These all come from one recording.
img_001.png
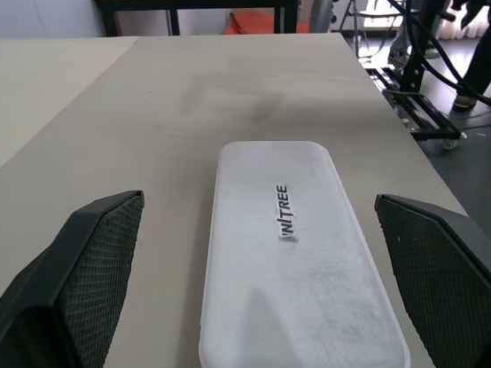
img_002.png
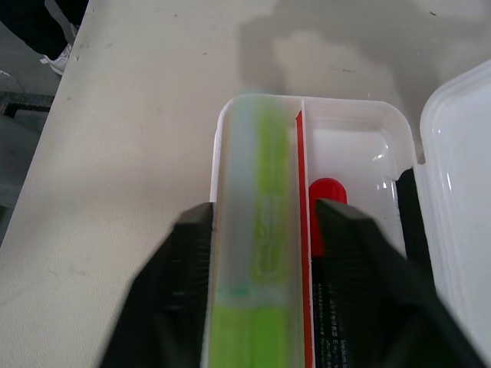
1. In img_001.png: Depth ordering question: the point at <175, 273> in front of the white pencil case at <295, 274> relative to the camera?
no
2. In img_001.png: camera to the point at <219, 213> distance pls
8.0 inches
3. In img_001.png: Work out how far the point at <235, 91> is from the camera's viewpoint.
16.6 inches
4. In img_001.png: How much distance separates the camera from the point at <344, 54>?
21.2 inches
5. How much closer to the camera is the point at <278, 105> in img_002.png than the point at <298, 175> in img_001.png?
3.4 inches
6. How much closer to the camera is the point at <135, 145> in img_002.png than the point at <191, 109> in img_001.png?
9.2 inches
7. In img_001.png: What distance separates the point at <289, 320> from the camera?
5.7 inches
